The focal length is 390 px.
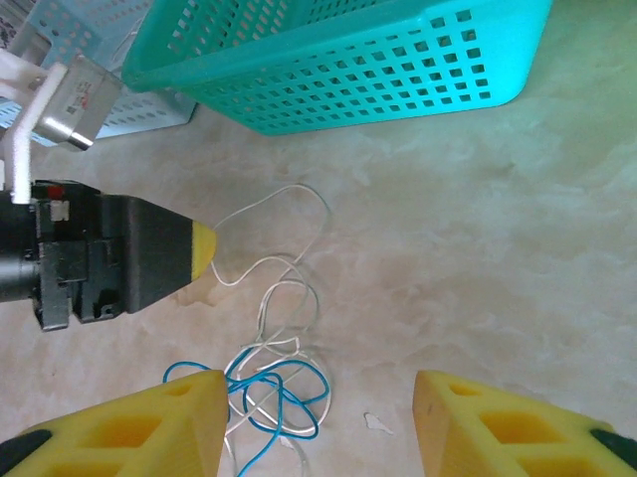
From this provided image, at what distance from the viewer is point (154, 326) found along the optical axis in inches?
11.52

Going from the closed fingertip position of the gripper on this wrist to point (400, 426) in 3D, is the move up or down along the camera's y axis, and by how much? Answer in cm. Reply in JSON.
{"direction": "down", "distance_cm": 5.5}

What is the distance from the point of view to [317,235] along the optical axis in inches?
10.18

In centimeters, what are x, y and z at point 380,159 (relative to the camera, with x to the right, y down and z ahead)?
(4.1, -5.5, 26.0)

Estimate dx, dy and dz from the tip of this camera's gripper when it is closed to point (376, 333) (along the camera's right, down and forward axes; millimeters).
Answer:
(31, 14, 121)

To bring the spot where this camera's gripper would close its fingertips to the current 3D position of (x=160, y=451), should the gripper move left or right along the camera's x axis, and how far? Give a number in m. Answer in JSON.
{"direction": "left", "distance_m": 0.024}

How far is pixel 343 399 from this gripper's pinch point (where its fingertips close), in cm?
12.5

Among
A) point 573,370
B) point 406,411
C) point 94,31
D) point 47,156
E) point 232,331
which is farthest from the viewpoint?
point 94,31

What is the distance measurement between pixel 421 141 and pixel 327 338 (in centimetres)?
13.7

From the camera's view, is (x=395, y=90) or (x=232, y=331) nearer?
(x=395, y=90)

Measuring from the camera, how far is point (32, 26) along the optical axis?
1.626ft

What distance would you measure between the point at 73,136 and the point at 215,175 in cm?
14.2

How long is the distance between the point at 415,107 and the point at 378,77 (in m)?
0.042

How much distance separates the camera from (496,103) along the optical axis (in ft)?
0.749

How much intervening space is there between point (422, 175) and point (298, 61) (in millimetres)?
99

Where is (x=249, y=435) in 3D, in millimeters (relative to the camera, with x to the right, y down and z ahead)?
(-40, 111, 223)

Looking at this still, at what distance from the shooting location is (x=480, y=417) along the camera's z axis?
69 millimetres

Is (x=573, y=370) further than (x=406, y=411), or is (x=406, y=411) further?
(x=406, y=411)

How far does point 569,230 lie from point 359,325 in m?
0.117

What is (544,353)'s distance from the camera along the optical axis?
17.5cm

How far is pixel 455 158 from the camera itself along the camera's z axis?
235 mm

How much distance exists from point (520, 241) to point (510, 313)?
3.8 cm

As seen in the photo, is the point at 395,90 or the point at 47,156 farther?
the point at 47,156

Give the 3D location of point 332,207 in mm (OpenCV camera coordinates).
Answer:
(9, -24, 262)

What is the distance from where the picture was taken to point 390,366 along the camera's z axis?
204 mm

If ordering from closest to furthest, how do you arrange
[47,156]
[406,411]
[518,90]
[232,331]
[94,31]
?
[406,411]
[518,90]
[232,331]
[47,156]
[94,31]

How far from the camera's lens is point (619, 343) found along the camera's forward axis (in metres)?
0.164
